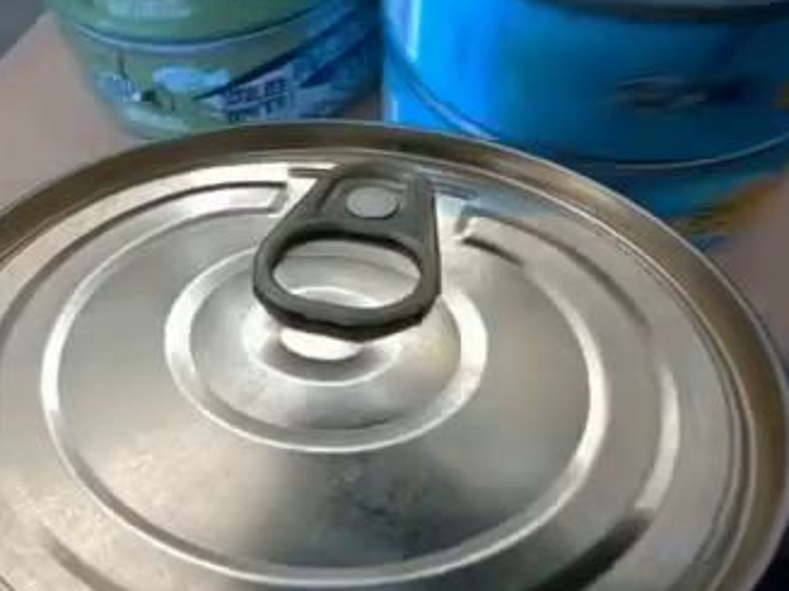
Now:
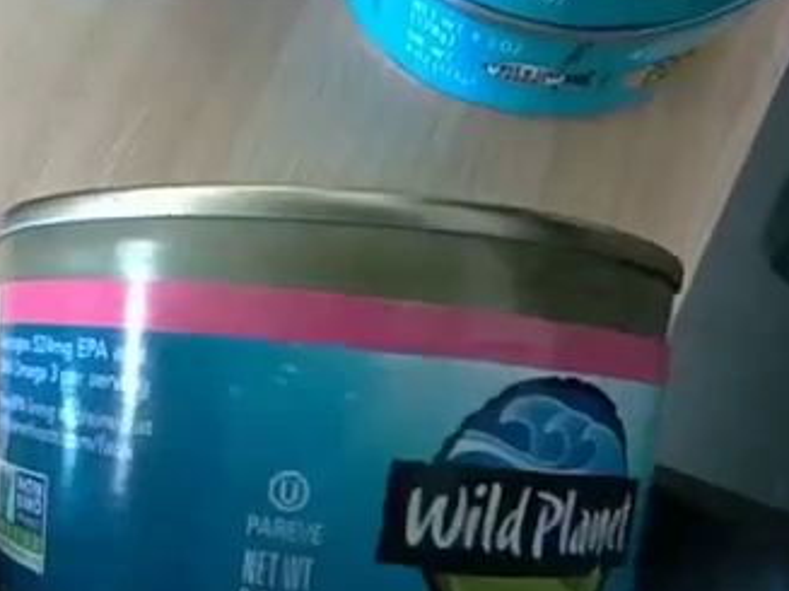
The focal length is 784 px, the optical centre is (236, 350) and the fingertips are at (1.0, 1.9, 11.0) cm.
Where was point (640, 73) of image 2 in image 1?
[685, 218]
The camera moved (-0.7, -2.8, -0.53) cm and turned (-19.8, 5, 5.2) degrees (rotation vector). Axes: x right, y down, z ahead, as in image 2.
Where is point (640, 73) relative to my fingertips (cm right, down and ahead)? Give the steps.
Match in image 1: (685, 218)
Lens distortion: small
With the camera's turn undone = (685, 218) rotated by (19.8, -5, -5.2) degrees = (624, -120)
Parallax in y = -120 - 73 = -193 px
Pixels from centre = -120 - 350 = -470 px
Depth = (focal length * move down - pixels from centre * move ahead) / parallax = (784 * (-2.8) - (-470) * (-0.53)) / (-193) = (-2195.2 - 249.1) / (-193) = -2444.3 / (-193) = 12.7 cm
Right of the camera = (x - centre x) * depth / focal length = (640 - 236) * 12.7 / 784 = 6.5 cm
Down from the camera = (y - centre y) * depth / focal length = (73 - 350) * 12.7 / 784 = -4.5 cm
From the fingertips = (right, down, depth) - fingertips = (6.5, -4.5, 12.7) - (1.0, 1.9, 11.0) = (5.5, -6.4, 1.7) cm
Between the fingers? no
